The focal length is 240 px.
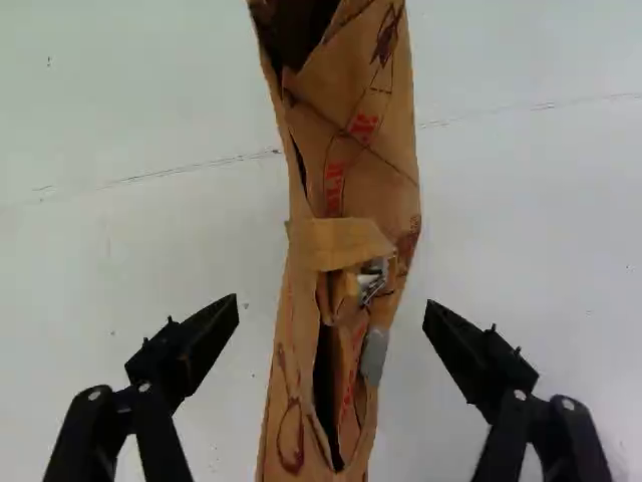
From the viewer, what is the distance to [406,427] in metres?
0.45

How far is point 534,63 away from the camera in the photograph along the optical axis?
0.37 m

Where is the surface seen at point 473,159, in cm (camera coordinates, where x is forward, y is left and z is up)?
(39.4, -23.9, 15.5)

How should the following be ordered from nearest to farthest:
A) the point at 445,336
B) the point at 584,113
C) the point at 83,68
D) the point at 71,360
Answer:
the point at 445,336 < the point at 584,113 < the point at 83,68 < the point at 71,360

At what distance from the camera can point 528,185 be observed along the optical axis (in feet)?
1.27

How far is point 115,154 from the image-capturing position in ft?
1.58

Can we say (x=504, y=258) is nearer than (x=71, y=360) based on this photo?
Yes

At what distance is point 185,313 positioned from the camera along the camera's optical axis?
492mm

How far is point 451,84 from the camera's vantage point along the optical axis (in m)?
0.39

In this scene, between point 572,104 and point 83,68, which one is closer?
point 572,104

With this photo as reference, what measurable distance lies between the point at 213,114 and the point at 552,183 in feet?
1.99

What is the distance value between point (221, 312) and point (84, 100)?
2.161 feet

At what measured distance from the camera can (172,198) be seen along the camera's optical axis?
0.47 metres

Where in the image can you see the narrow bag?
(346, 181)

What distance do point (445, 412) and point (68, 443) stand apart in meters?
0.53

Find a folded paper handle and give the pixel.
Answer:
[346,244]

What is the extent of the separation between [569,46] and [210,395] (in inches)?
35.96

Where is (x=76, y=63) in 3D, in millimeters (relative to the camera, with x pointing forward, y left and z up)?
(476, 539, 400)

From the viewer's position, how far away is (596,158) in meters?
0.37
